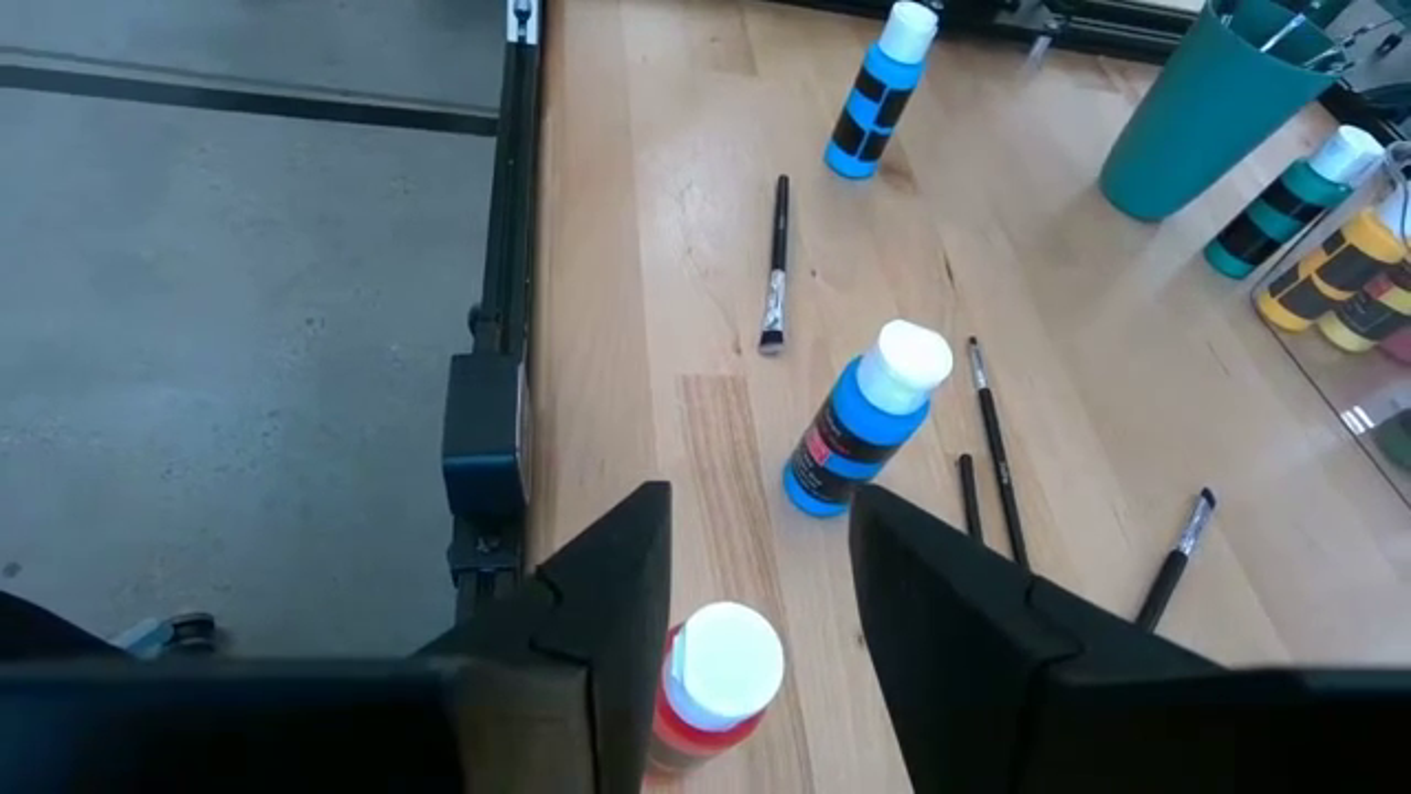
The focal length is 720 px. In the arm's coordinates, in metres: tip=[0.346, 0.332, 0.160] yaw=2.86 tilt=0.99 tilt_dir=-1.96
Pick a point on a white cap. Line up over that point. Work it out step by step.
White cap: at (728, 649)
Spot straight below the gripper: (696, 650)
Error right in the picture ≈ 0.007 m
Error up in the picture ≈ 0.000 m
Picture right, in the arm's axes = (cos(yaw), sin(yaw)) = (cos(2.86), sin(2.86)) = (-0.961, 0.278)
Picture up, in the arm's axes = (-sin(yaw), cos(yaw)) = (-0.278, -0.961)
Move = error right × picture right + error up × picture up = 0.007 × (-0.961, 0.278) + 0.000 × (-0.278, -0.961) = (-0.007, 0.002) m
New position = tip + move = (0.346, 0.332) + (-0.007, 0.002) = (0.339, 0.334) m
Length of the move = √((-0.007)² + 0.002²) = 0.007 m
Already lined up (within 0.02 m)? 0.007 < 0.02, so yes
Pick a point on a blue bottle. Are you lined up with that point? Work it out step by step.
Blue bottle: at (869, 417)
Spot straight below the gripper: (696, 650)
Error right in the picture ≈ 0.065 m
Error up in the picture ≈ 0.092 m
Picture right, in the arm's axes = (cos(yaw), sin(yaw)) = (cos(2.86), sin(2.86)) = (-0.961, 0.278)
Picture up, in the arm's axes = (-sin(yaw), cos(yaw)) = (-0.278, -0.961)
Move = error right × picture right + error up × picture up = 0.065 × (-0.961, 0.278) + 0.092 × (-0.278, -0.961) = (-0.088, -0.070) m
New position = tip + move = (0.346, 0.332) + (-0.088, -0.070) = (0.258, 0.262) m
Length of the move = √((-0.088)² + (-0.070)²) = 0.112 m
Lined up (within 0.02 m)? 0.112 ≥ 0.02, so no
